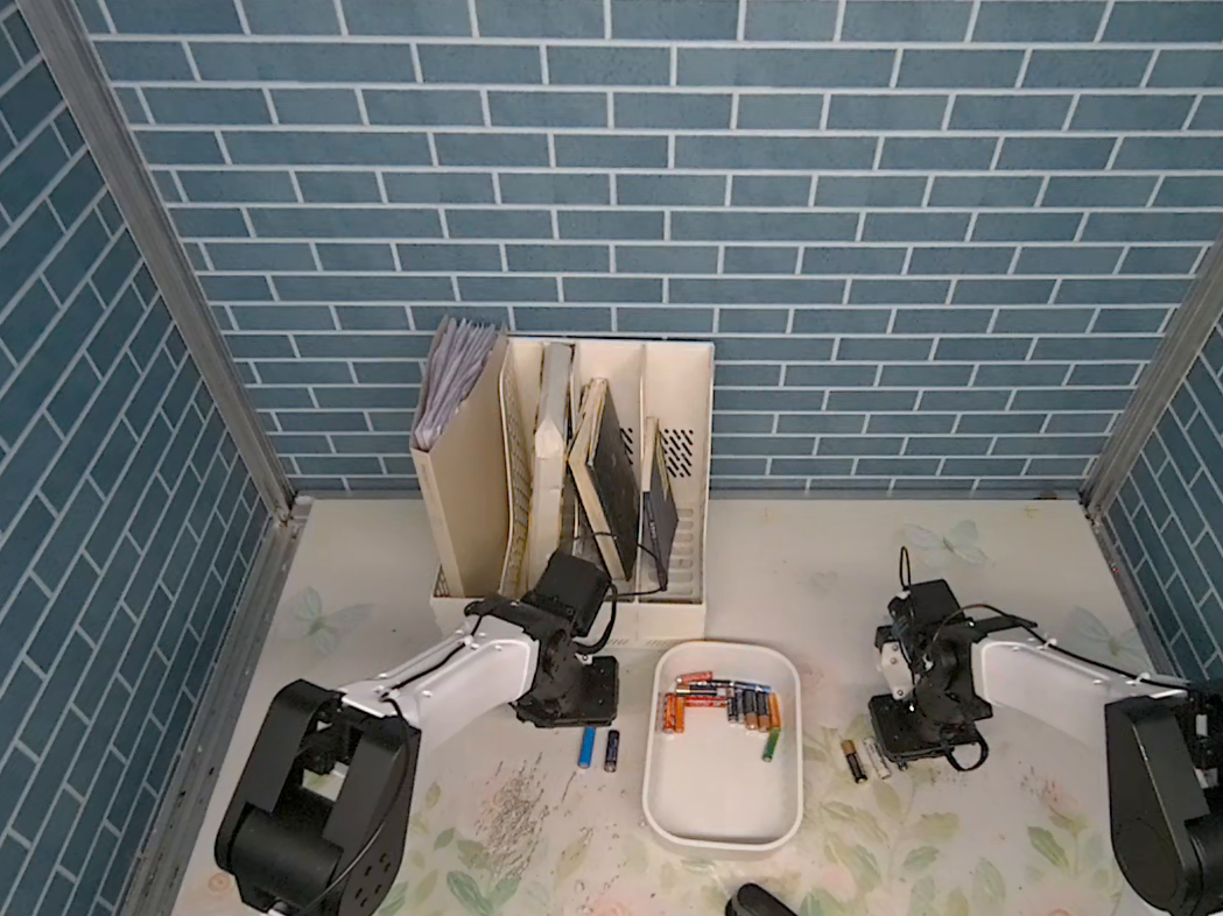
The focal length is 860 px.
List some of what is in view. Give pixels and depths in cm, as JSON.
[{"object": "white plastic storage tray", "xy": [729, 796], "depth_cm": 94.6}, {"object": "dark small notebook", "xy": [663, 514], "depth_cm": 118.8}, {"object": "beige file organizer rack", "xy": [597, 453], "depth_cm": 97.4}, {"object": "black framed tablet board", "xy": [609, 483], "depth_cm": 102.3}, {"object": "purple paper stack folder", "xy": [461, 353], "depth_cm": 95.8}]
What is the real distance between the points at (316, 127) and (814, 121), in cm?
50.8
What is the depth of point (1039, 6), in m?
0.79
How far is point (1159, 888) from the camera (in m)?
0.52
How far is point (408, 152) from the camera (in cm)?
89.2
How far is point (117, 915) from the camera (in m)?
0.90
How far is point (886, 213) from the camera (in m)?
0.95
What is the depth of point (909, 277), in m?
1.01
